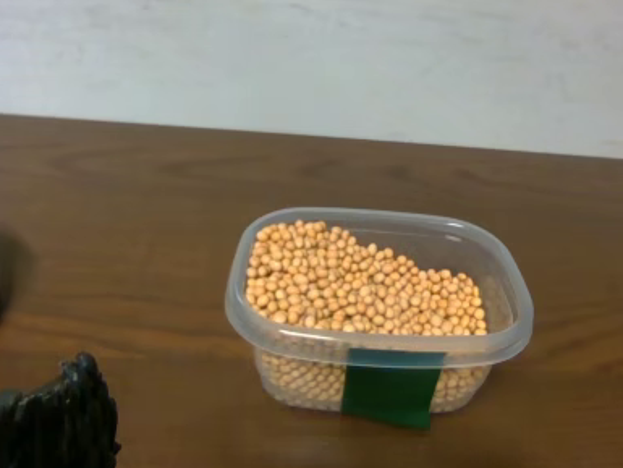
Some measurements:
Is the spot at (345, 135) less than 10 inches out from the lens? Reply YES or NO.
NO
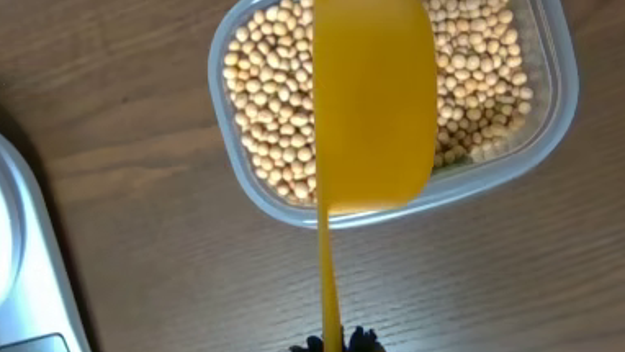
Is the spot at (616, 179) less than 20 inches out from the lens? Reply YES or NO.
YES
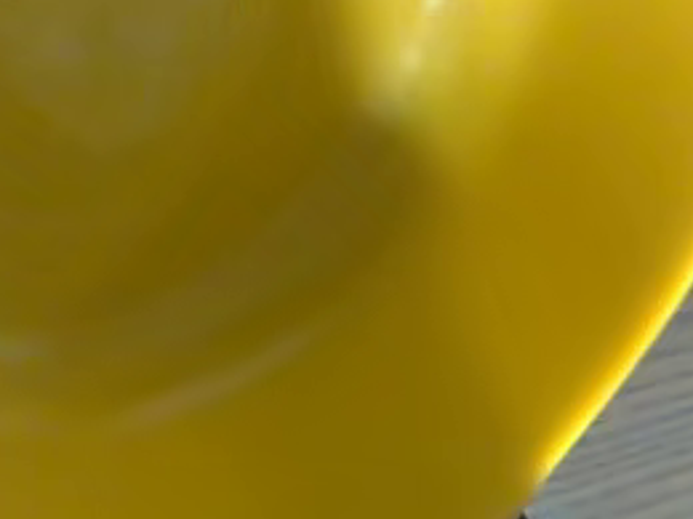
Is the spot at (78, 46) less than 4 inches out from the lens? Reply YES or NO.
YES
